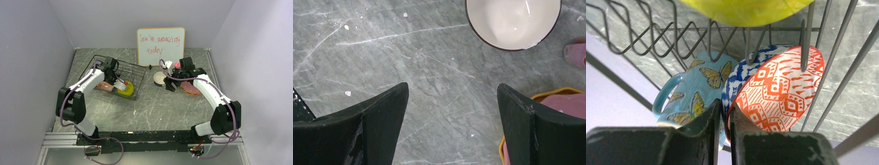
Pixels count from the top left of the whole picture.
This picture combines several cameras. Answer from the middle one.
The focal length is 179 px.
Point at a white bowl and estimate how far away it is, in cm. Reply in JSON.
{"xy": [512, 5], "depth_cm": 26.2}
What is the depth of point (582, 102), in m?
0.261
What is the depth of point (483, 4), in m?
0.266
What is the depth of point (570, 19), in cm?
27.2
